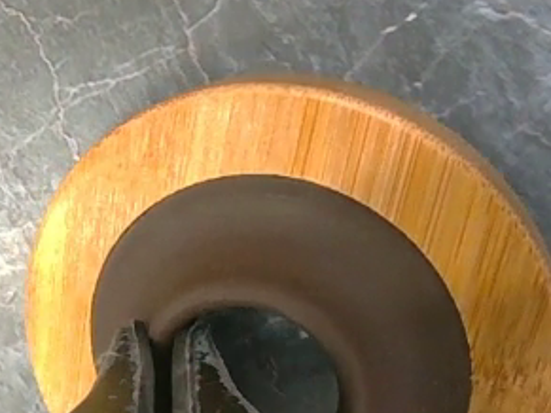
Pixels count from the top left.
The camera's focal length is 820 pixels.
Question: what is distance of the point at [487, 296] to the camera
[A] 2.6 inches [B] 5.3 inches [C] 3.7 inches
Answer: B

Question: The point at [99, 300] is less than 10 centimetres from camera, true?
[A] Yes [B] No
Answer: B

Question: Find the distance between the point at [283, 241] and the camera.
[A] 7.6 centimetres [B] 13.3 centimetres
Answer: B

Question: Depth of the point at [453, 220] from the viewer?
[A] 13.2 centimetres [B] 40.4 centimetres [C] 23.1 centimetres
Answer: A

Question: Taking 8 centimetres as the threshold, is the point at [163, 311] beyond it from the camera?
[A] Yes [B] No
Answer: A

